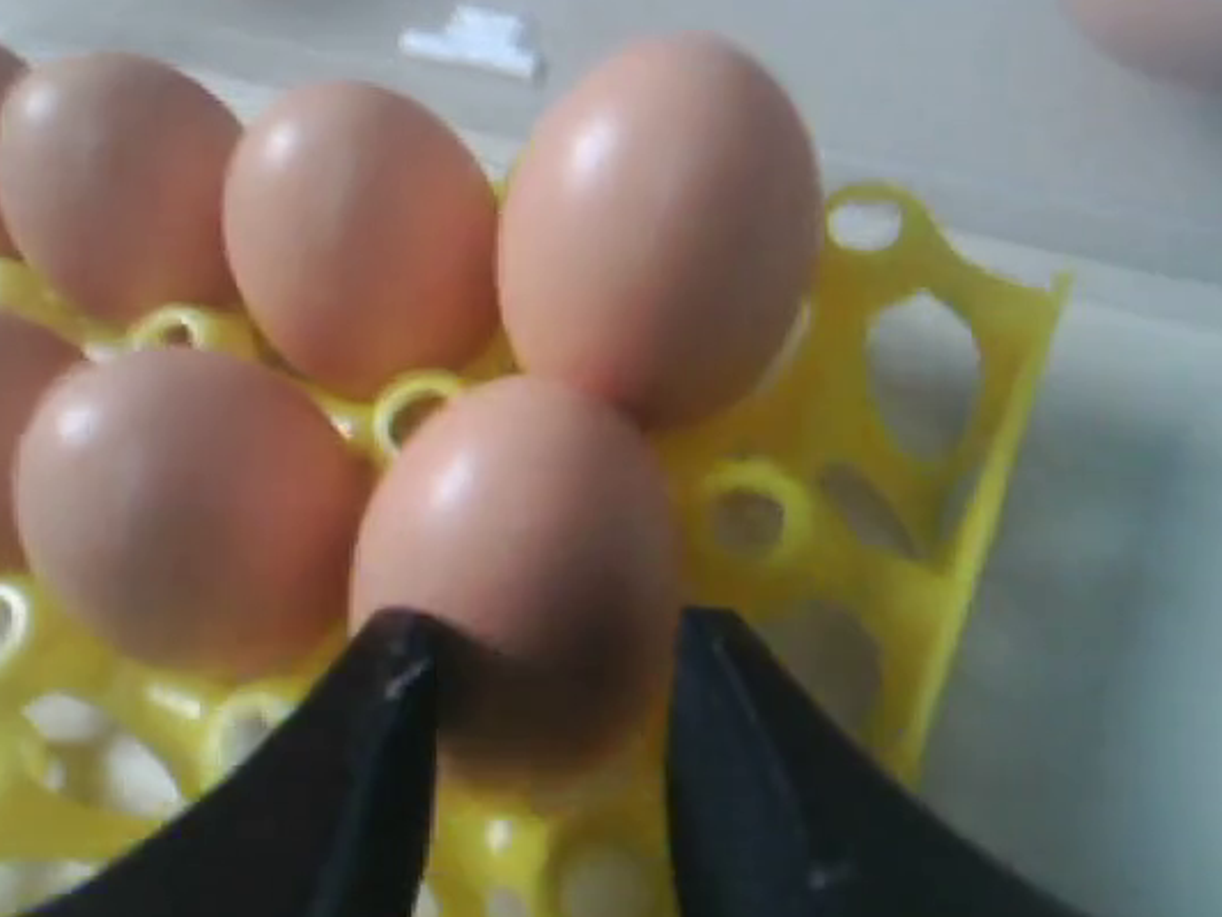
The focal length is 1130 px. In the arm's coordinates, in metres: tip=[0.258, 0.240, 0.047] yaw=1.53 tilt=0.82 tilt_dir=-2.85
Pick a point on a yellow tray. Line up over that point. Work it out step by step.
Yellow tray: at (524, 881)
Going straight down, the gripper lands at: (558, 687)
Gap right in the image ≈ -0.010 m
Gap up in the image ≈ -0.019 m
Image right, in the arm's axes = (cos(yaw), sin(yaw)) = (cos(1.53), sin(1.53)) = (0.041, 0.999)
Image up, in the arm's axes = (-sin(yaw), cos(yaw)) = (-0.999, 0.041)
Move = gap right × image right + gap up × image up = -0.010 × (0.041, 0.999) + (-0.019) × (-0.999, 0.041) = (0.019, -0.011) m
New position = tip + move = (0.258, 0.240) + (0.019, -0.011) = (0.277, 0.229) m
Length of the move = √(0.019² + (-0.011)²) = 0.022 m
Lined up before moving (within 0.02 m)? 0.022 ≥ 0.02, so no
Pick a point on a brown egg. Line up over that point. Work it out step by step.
Brown egg: at (361, 205)
Going straight down, the gripper lands at: (558, 687)
Gap right in the image ≈ -0.030 m
Gap up in the image ≈ 0.066 m
Image right, in the arm's axes = (cos(yaw), sin(yaw)) = (cos(1.53), sin(1.53)) = (0.041, 0.999)
Image up, in the arm's axes = (-sin(yaw), cos(yaw)) = (-0.999, 0.041)
Move = gap right × image right + gap up × image up = -0.030 × (0.041, 0.999) + 0.066 × (-0.999, 0.041) = (-0.067, -0.027) m
New position = tip + move = (0.258, 0.240) + (-0.067, -0.027) = (0.191, 0.213) m
Length of the move = √((-0.067)² + (-0.027)²) = 0.072 m
Lined up before moving (within 0.02 m)? 0.072 ≥ 0.02, so no
